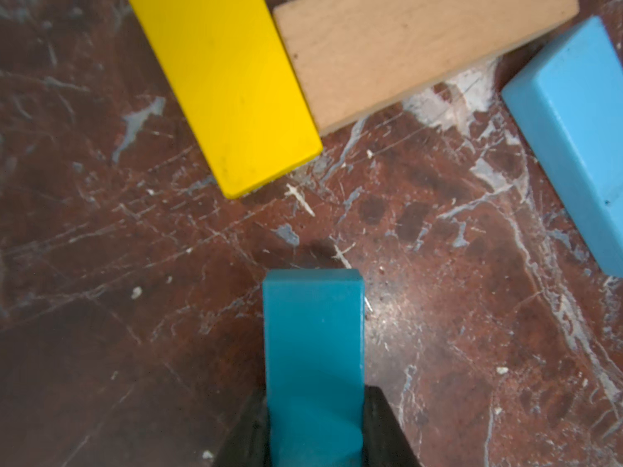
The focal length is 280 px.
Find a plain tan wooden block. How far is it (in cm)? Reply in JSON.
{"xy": [370, 49], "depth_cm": 7.6}
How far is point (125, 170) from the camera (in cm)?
8.2
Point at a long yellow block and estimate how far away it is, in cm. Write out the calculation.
Position in the image: (215, 39)
Opposite edges: (178, 100), (283, 48)
Span in pixels = sqrt((283 - 178)**2 + (100 - 48)**2) = 117 px
Actual span ~ 3.0 cm
Depth = focal length * actual span / span in pixels = 280 * 3.0 / 117 = 7.2 cm
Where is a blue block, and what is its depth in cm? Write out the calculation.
Position in the image: (311, 300)
Opposite edges: (266, 382), (363, 382)
Span in pixels = 363 - 266 = 97 px
Actual span ~ 2.8 cm
Depth = focal length * actual span / span in pixels = 280 * 2.8 / 97 = 8.1 cm
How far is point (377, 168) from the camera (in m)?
0.096
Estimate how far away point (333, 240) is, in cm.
9.6
